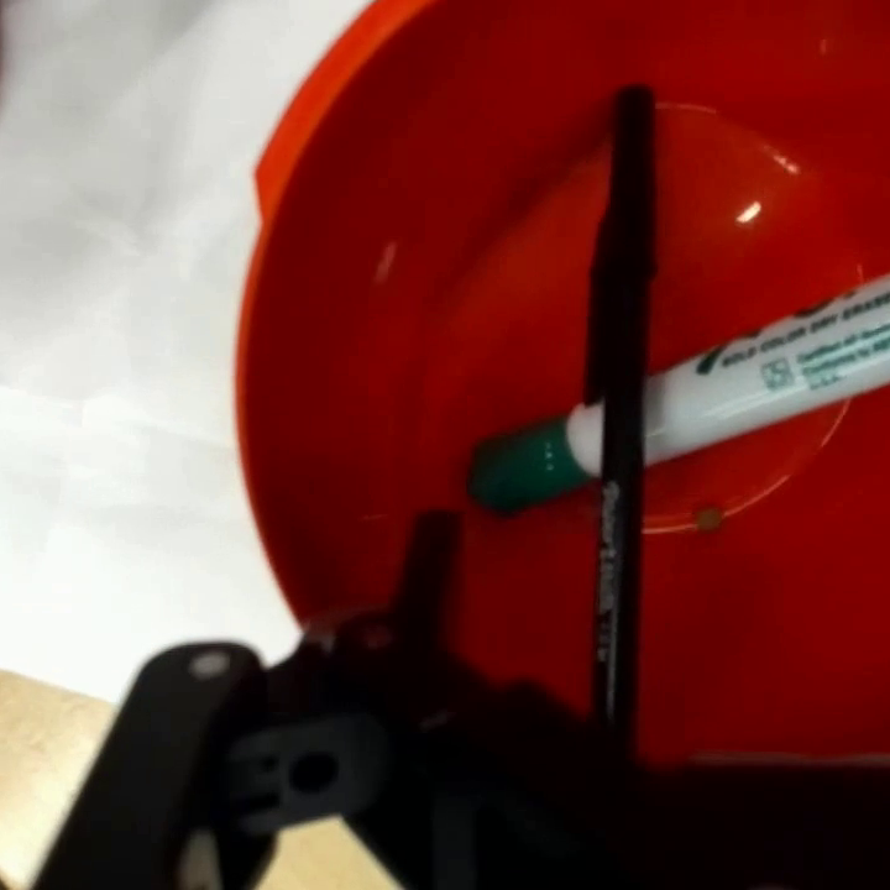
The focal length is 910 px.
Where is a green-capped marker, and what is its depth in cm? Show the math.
Location: (527, 471)
Endpoints: (513, 433), (536, 502)
Span in pixels = sqrt((536 - 513)**2 + (502 - 433)**2) = 73 px
Real span ~ 1.5 cm
Distance from the camera = focal length * real span / span in pixels = 910 * 1.5 / 73 = 18.7 cm
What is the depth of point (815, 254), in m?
0.202
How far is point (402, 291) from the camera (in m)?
0.177
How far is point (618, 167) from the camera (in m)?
0.179
